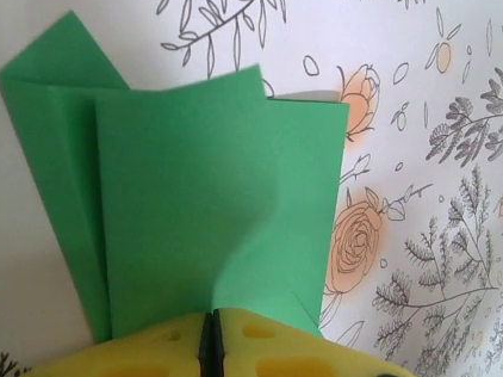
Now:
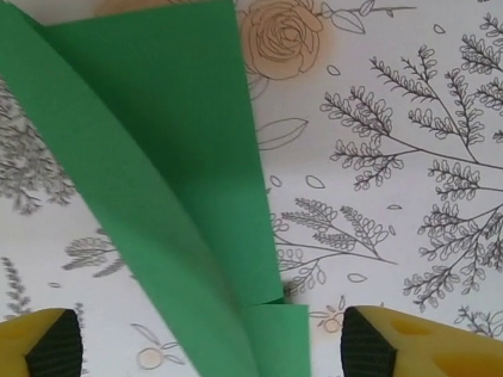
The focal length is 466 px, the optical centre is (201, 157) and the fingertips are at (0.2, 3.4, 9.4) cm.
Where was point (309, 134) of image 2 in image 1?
[363, 332]
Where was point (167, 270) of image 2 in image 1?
out of view
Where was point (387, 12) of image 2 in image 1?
[418, 193]
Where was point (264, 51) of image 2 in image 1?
[341, 266]
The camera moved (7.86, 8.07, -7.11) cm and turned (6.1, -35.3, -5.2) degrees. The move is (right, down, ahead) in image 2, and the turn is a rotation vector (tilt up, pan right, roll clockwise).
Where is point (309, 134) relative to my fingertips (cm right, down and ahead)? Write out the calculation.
Match in image 1: (363, 332)
Lens distortion: small
Without the rotation = (363, 332) rotated by (-6.1, 35.3, 5.2) degrees = (850, 571)
Disparity in x = 850 - 309 = 541 px
Pixels from centre = 850 - 201 = 649 px
Depth = (focal length * move right - pixels from centre * move ahead) / disparity = (466 * 7.86 - 649 * (-7.11)) / 541 = (3662.76 - (-4614.39)) / 541 = 8277.15 / 541 = 15.3 cm
Right of the camera = (x - centre x) * depth / focal length = (309 - 201) * 15.3 / 466 = 3.5 cm
Down from the camera = (y - centre y) * depth / focal length = (134 - 157) * 15.3 / 466 = -0.8 cm
From the fingertips = (right, down, depth) - fingertips = (3.5, -0.8, 15.3) - (0.2, 3.4, 9.4) = (3.3, -4.2, 5.9) cm
Would closing now pinch that exact spot? no
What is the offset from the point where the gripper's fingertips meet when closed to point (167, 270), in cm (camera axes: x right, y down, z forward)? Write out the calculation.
Match in image 1: out of view, so can't triangulate
Depth by eye: about 14.2 cm
Right of the camera = (x - centre x) * depth / focal length = (167 - 201) * 14.2 / 466 = -1.0 cm
Down from the camera = (y - centre y) * depth / focal length = (270 - 157) * 14.2 / 466 = 3.4 cm
From the fingertips = (right, down, depth) - fingertips = (-1.0, 3.4, 14.2) - (0.2, 3.4, 9.4) = (-1.2, 0.0, 4.8) cm
Would closing now pinch that exact spot? no
